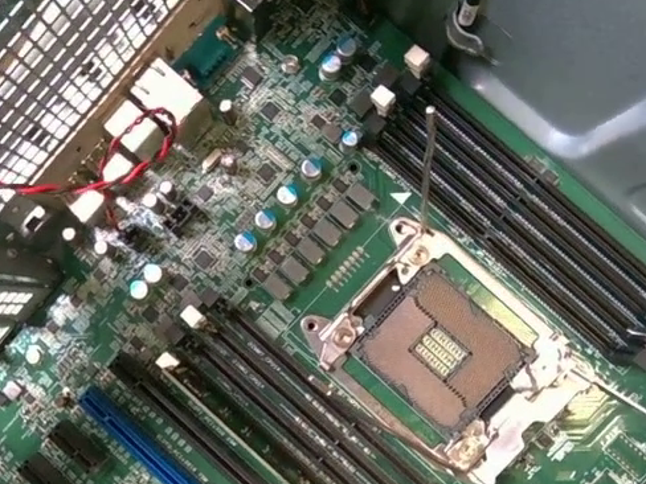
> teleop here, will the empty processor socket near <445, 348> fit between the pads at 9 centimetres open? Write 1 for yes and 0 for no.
1
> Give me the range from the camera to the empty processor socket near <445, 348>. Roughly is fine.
It's about 22 centimetres away.
